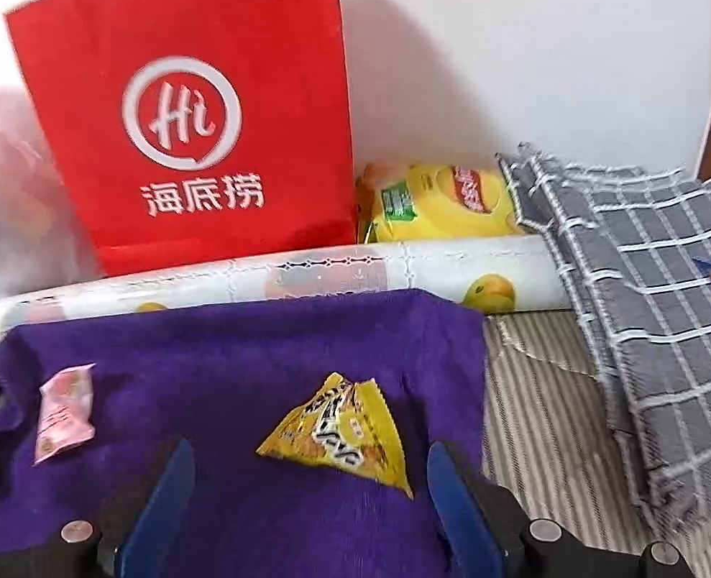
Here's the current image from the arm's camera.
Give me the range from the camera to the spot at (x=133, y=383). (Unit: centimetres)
28.2
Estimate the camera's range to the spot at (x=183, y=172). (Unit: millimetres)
295
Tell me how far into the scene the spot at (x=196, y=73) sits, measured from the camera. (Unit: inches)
9.7
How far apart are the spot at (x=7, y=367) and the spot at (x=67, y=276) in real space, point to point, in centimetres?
11.4
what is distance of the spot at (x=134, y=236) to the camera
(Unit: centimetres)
33.0
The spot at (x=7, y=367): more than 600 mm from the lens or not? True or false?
False.
